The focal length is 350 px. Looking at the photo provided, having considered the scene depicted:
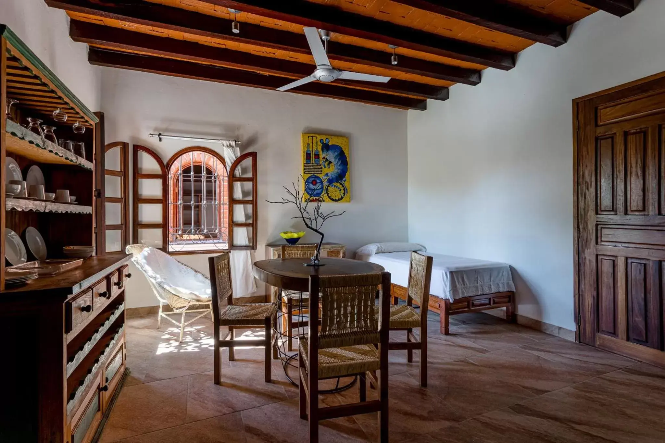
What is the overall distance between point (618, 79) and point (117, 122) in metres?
5.08

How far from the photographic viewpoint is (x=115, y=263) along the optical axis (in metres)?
2.12

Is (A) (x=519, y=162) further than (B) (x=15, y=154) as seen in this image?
Yes

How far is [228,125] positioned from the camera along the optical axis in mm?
4656

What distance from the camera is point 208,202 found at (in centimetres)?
473

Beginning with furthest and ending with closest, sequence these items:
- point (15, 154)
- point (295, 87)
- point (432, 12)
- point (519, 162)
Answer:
point (295, 87) → point (519, 162) → point (432, 12) → point (15, 154)

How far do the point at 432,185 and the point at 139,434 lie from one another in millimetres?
4542

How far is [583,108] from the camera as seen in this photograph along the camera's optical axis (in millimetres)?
3242

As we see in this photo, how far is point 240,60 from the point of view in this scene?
12.7ft

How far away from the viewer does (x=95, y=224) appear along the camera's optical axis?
8.29 feet

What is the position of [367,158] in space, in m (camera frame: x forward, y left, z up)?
(5.51, -0.55, 0.99)

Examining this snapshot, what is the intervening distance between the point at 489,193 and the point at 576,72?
1493mm

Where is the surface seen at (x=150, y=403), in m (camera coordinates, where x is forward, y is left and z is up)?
(2.25, 1.17, -1.16)

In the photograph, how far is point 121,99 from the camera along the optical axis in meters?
4.14

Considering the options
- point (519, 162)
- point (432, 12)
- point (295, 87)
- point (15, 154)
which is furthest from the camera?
point (295, 87)

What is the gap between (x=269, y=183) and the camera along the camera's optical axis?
4.88 meters

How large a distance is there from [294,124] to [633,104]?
12.2 ft

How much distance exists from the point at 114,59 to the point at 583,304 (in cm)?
535

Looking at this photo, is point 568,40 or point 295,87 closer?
point 568,40

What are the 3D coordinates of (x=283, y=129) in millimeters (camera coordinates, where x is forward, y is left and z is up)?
(4953, 684, 1290)

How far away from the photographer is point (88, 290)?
1.71 metres

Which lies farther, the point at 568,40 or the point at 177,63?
the point at 177,63

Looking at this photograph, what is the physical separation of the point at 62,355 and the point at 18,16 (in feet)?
6.95
